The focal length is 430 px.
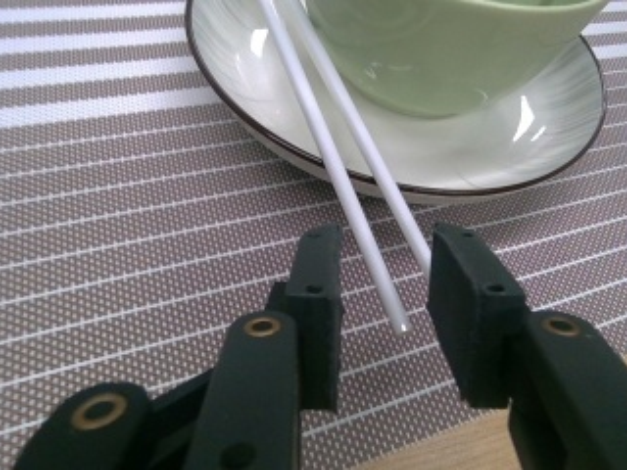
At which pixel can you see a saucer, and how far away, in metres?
(537, 128), 0.183 metres

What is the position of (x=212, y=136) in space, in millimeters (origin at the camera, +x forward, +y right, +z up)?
(179, -41, 41)

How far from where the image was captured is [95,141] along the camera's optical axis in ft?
0.563

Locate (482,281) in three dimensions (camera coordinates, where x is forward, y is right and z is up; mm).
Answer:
(77, 31, -9)

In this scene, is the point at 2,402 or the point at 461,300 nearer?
the point at 461,300

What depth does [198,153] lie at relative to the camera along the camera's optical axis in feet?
0.569

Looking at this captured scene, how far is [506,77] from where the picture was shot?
0.148m

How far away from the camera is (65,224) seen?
15.2 centimetres

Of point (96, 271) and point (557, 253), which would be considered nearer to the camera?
point (96, 271)

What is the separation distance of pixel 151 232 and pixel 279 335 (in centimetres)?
10.0

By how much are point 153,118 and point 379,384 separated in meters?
0.138

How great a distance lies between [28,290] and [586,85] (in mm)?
232

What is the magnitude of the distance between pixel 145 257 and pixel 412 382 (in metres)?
0.097

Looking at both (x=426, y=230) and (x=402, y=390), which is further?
(x=426, y=230)

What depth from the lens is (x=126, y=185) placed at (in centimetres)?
16.2

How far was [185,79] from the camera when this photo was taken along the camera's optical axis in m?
0.195

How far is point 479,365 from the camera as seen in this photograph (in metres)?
0.077

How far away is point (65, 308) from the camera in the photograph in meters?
0.137
